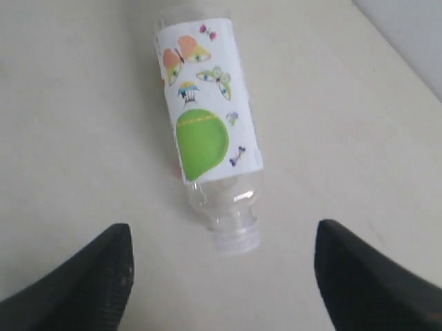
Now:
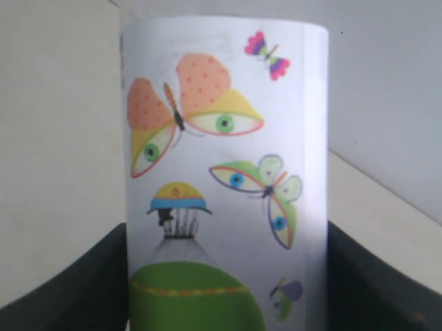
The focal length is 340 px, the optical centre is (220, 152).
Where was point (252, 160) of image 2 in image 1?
moved
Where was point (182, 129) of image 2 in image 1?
moved
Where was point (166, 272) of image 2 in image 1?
moved
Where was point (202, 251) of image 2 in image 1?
moved
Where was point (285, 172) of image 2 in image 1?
moved
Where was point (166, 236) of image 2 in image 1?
moved
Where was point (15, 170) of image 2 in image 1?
[0, 2]
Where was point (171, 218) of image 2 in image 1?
moved
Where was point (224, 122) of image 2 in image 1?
moved
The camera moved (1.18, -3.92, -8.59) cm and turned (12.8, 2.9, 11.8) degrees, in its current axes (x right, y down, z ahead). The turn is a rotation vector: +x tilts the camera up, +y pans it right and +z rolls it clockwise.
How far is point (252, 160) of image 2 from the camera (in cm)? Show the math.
Same point in image 1: it moved, so can't triangulate
Estimated depth ≈ 8.1 cm
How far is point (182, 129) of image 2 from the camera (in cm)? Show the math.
Same point in image 1: it moved, so can't triangulate
Estimated depth ≈ 8.0 cm
